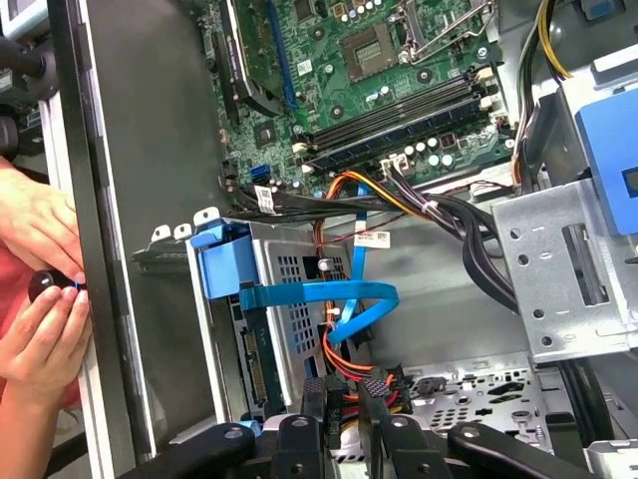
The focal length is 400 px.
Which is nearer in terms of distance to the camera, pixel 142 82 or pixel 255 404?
pixel 255 404

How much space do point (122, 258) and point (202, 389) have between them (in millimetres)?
111

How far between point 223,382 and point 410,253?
0.18 metres

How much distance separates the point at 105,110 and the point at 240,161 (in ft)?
0.48

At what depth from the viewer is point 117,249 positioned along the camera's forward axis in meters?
0.23

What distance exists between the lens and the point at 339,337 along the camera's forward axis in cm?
23.4

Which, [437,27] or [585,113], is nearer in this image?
[585,113]

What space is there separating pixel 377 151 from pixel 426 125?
43mm

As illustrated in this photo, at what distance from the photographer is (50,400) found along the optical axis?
47.8 centimetres

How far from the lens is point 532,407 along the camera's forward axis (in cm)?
20.9

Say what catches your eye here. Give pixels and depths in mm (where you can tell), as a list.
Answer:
- disk (261, 351): 208 mm
- black cable connector (336, 407)
- blue flat cable (328, 294)

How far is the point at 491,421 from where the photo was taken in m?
0.20

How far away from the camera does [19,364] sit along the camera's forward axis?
1.392 feet

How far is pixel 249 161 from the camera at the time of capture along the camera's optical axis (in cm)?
37.1

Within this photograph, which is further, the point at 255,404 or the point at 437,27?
the point at 437,27

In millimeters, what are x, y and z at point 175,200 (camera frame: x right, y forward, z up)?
(-107, 298, 34)

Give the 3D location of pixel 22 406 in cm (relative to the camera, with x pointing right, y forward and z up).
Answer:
(-34.9, 46.3, -19.1)

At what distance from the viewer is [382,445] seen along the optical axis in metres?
0.11
